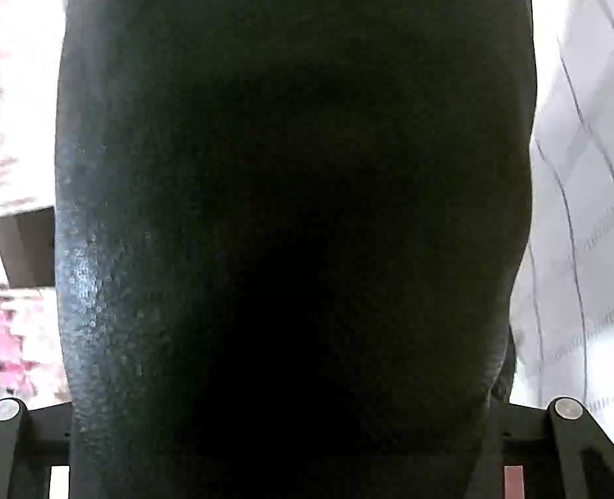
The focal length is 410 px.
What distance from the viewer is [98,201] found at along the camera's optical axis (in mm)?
65

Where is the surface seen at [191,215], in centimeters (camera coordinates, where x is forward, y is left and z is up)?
(6.2, 1.8, 0.5)

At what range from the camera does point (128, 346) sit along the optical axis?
6.5 centimetres

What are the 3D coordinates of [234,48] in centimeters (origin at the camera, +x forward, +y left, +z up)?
(5.9, 1.1, 3.2)

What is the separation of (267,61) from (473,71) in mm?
37

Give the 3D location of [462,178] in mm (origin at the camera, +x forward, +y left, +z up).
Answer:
(66, -27, 12)

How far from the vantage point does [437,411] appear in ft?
0.232

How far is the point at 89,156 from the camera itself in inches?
2.57

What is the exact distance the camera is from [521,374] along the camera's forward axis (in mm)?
305

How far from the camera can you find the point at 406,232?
0.065 metres

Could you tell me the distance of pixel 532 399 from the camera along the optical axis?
0.288 metres

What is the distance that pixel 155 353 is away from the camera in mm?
64

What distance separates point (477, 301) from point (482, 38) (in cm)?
4.9

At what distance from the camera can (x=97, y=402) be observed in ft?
0.223

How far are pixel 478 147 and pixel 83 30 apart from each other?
8.1 cm

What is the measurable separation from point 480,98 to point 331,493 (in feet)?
0.249

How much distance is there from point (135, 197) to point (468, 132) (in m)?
0.058

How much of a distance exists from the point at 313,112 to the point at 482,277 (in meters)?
0.042
